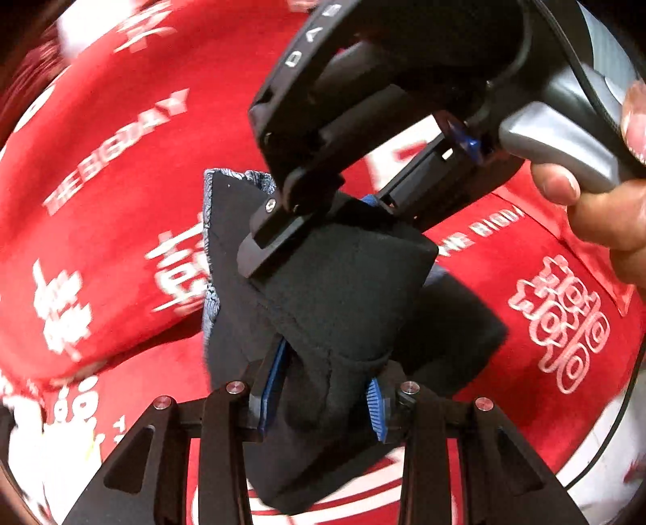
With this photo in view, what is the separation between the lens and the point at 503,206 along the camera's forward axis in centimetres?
36.2

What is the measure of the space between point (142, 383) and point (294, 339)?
400 millimetres

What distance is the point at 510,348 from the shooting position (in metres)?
0.217

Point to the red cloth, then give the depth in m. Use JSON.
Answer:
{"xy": [121, 226], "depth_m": 0.271}

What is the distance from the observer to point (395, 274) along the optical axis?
8.5 cm

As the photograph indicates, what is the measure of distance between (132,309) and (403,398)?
1.313ft

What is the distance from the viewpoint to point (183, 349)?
1.171 ft

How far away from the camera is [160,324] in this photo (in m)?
0.326

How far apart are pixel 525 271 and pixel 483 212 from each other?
14.2cm

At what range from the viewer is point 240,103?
0.263 meters

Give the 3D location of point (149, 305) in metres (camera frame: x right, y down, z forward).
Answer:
(-0.267, 0.047, 0.310)

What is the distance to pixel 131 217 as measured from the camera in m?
0.272

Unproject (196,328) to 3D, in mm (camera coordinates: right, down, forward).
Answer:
(-219, 92, 379)

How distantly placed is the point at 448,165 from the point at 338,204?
48mm

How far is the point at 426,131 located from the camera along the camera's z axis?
327 millimetres

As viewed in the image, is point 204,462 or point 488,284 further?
point 488,284

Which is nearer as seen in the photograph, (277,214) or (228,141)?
(277,214)

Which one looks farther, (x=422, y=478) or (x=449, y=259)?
(x=449, y=259)
